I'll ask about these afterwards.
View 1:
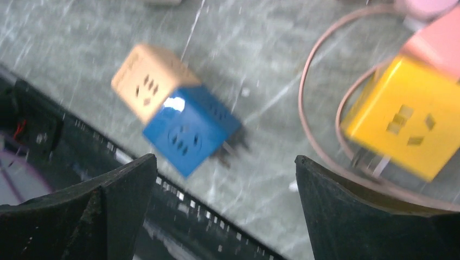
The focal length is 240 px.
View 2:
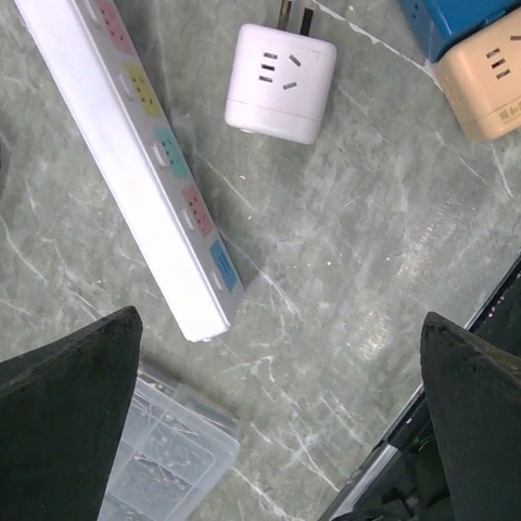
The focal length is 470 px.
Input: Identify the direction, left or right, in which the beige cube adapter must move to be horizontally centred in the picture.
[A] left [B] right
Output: [A] left
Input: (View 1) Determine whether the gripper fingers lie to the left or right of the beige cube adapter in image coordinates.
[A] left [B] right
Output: [B] right
